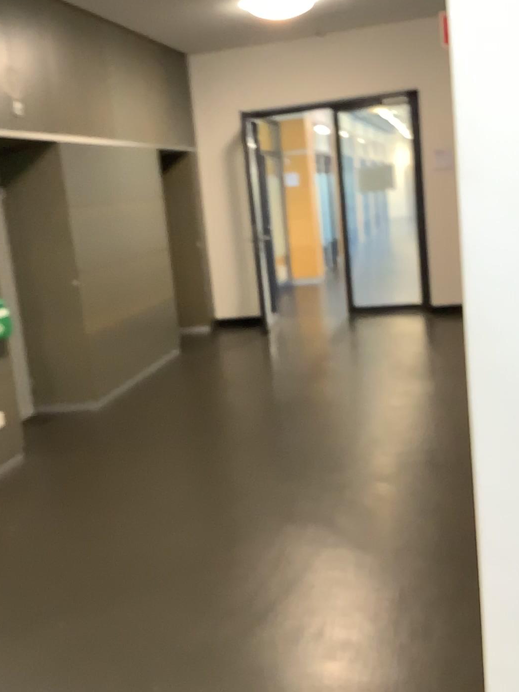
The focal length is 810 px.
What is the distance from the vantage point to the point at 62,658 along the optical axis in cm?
287

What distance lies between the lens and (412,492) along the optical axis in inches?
158

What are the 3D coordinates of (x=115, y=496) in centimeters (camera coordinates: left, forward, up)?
(78, 438, -81)

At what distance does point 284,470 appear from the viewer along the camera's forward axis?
4.48 meters

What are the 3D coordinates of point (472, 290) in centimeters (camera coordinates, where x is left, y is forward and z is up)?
(-47, 181, 12)

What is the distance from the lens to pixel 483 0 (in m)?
1.67

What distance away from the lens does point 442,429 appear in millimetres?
4878

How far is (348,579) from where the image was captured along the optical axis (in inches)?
127

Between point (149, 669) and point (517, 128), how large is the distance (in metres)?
2.07

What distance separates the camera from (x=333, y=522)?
376cm

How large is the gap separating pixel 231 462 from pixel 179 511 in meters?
0.69

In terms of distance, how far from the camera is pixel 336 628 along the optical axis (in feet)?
9.50

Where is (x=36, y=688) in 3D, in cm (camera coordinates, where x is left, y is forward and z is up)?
(74, 271, -114)

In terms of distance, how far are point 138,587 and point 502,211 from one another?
2.27 m

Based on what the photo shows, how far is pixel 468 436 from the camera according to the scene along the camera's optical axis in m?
1.91
